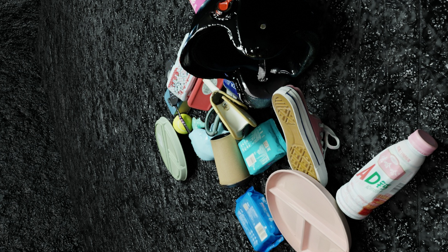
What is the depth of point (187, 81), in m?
0.949
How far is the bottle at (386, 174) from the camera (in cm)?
61.4
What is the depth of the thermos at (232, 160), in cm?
92.1
